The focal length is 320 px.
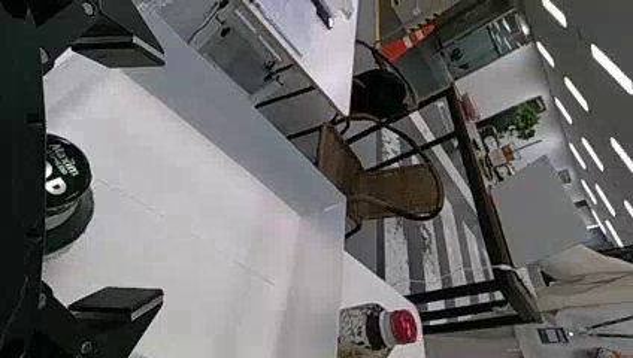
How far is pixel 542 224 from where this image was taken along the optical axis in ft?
3.339

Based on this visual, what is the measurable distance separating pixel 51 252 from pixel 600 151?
25.522 feet

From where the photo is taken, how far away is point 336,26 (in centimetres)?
133.8

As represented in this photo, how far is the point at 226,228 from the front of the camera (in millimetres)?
385

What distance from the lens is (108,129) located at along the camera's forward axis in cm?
31.8

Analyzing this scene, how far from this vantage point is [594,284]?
1.239 m

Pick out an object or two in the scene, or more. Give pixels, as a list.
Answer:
- dark bottle (67,217)

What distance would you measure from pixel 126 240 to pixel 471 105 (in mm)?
1808

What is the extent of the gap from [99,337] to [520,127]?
28.663ft

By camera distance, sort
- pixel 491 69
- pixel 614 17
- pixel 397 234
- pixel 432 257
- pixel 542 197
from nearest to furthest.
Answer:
pixel 542 197
pixel 397 234
pixel 432 257
pixel 614 17
pixel 491 69

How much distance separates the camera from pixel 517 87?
7507 mm

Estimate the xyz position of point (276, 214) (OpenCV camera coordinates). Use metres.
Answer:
(-0.057, 0.052, 0.463)

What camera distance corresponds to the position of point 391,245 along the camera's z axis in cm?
264.0

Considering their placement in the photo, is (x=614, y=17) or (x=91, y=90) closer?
(x=91, y=90)

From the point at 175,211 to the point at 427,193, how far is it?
1.357 metres

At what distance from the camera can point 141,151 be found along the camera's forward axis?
336 mm

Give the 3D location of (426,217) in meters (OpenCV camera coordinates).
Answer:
(0.466, 0.168, 1.376)

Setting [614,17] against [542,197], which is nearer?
[542,197]
